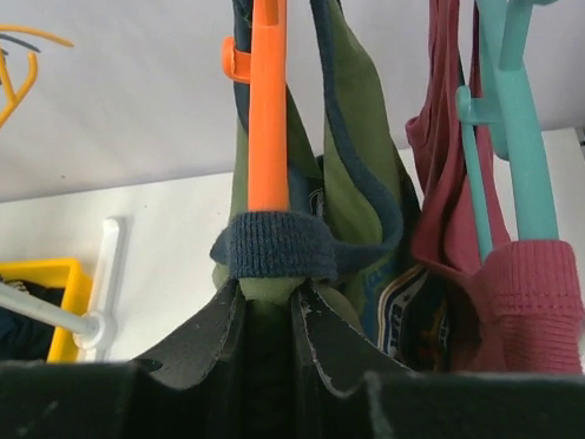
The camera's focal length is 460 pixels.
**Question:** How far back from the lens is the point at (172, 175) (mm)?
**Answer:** 790

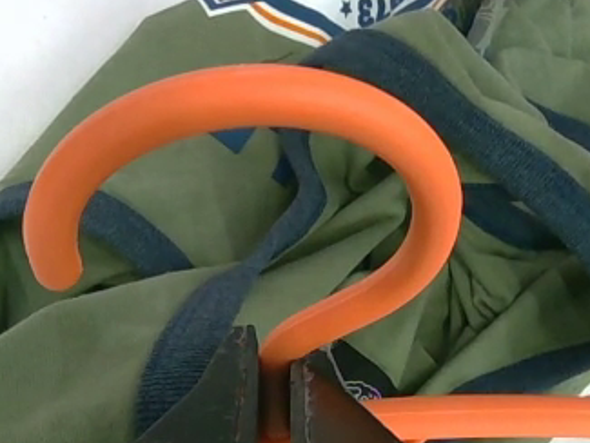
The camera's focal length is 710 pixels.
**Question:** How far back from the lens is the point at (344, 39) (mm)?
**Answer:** 248

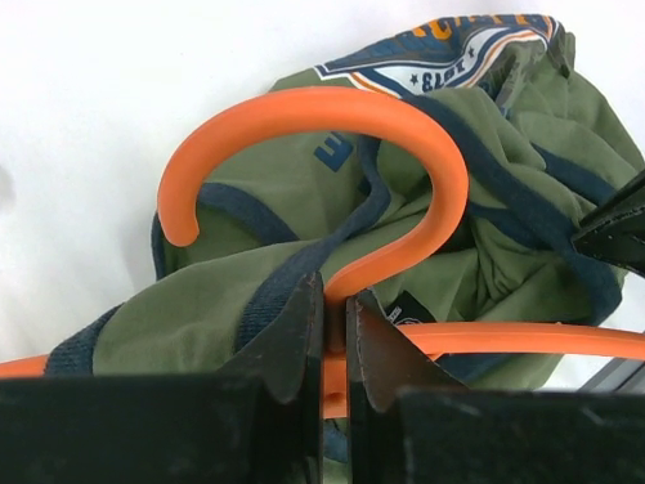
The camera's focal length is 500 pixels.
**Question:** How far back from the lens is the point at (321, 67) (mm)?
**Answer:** 311

